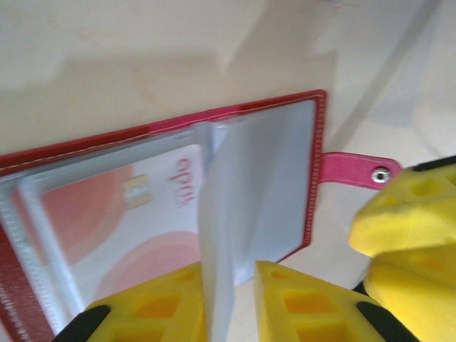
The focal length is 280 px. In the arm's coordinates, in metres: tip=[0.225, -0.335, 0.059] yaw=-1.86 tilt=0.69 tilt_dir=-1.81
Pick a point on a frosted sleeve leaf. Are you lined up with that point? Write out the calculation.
Frosted sleeve leaf: pixel (222, 235)
Spot straight below the gripper: (185, 233)
Error right in the image ≈ 0.020 m
Error up in the image ≈ -0.011 m
Image right, in the arm's axes = (cos(yaw), sin(yaw)) = (cos(-1.86), sin(-1.86)) = (-0.285, -0.958)
Image up, in the arm's axes = (-sin(yaw), cos(yaw)) = (0.958, -0.285)
Move = error right × image right + error up × image up = 0.020 × (-0.285, -0.958) + (-0.011) × (0.958, -0.285) = (-0.016, -0.016) m
Target = tip + move = (0.225, -0.335) + (-0.016, -0.016) = (0.209, -0.351) m
Length of the move = √((-0.016)² + (-0.016)²) = 0.023 m
Lined up (within 0.02 m)? 0.023 ≥ 0.02, so no
